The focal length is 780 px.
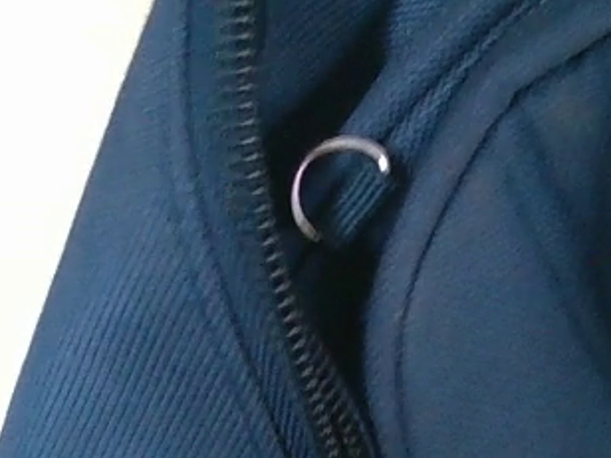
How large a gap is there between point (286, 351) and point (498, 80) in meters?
0.043

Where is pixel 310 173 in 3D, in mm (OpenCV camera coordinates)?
(1, -7, 99)

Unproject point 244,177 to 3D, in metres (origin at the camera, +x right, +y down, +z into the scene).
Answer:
(-0.007, -0.006, 0.089)

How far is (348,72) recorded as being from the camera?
100mm

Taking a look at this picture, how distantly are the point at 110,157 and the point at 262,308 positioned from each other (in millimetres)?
25

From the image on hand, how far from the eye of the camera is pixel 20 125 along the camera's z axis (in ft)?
0.425

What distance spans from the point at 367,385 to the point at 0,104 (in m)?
0.075

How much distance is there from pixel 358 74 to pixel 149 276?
37mm

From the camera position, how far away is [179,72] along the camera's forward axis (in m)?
0.088

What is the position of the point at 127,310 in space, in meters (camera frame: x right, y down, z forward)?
(-0.020, 0.009, 0.090)

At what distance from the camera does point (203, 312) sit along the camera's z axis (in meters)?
0.089

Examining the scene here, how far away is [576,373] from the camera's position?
0.101 meters

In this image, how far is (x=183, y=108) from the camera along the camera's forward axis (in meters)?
0.088

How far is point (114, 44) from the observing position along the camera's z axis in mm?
129

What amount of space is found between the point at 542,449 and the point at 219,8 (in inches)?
2.72

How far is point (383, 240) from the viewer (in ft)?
0.332

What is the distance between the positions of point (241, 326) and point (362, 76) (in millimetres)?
36

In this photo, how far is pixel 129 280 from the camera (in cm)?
9.0
